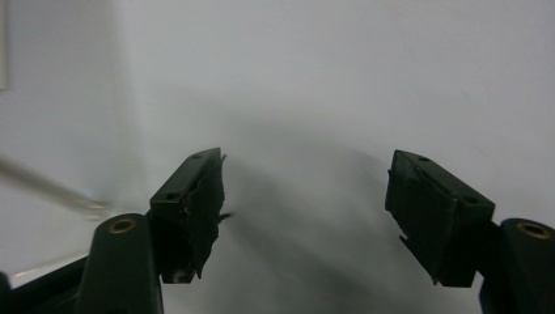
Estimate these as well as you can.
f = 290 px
Point (289, 20) and point (231, 104) differ in depth, and the closer of them is point (231, 104).
In the real scene, point (331, 268) and point (110, 85) are separated by 137 mm, point to point.
Measured from the camera, point (330, 81) is 152 mm away.
